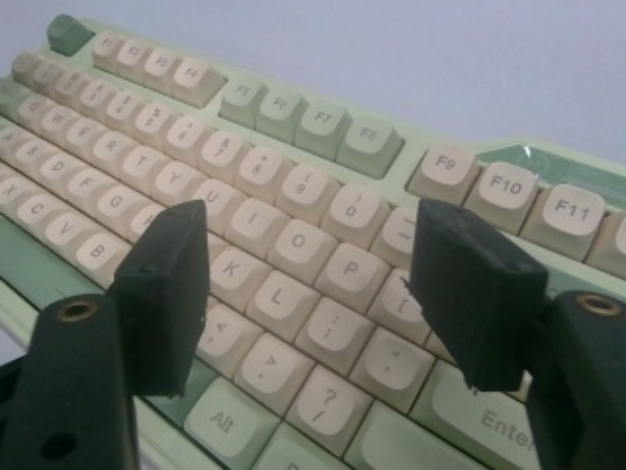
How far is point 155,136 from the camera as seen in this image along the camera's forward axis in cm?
16.9

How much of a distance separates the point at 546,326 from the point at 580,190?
7.4 centimetres

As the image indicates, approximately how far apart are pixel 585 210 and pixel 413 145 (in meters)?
0.057

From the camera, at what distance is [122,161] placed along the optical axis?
0.166m

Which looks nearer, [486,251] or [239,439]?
[486,251]

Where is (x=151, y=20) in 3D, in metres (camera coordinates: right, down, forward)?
(-0.109, -0.145, 0.278)

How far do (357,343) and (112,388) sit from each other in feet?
0.253

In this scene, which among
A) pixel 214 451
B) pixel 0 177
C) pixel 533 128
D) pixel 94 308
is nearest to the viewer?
pixel 94 308

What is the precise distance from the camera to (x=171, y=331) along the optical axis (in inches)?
2.88

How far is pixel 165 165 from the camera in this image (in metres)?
0.161

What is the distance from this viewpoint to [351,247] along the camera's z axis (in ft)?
0.443

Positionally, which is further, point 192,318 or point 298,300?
point 298,300

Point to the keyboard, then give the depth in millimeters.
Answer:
[288, 147], 163 millimeters

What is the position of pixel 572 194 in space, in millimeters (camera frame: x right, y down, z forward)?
(74, -12, 128)

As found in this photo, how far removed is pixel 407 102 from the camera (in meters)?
0.213

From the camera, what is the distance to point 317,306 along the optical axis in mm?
127

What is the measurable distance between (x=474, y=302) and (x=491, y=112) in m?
0.155

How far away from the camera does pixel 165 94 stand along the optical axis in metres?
0.187
